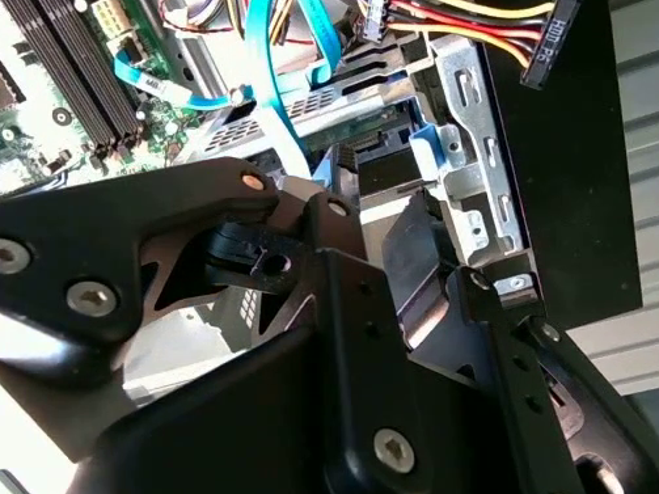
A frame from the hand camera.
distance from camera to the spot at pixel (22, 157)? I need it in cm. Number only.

34.3

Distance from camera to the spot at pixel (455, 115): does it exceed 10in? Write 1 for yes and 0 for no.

0

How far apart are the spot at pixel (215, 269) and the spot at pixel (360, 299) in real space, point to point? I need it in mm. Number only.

35

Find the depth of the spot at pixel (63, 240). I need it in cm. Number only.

7.5

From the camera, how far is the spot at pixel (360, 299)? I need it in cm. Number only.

8.9

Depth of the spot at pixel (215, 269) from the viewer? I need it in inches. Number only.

4.2

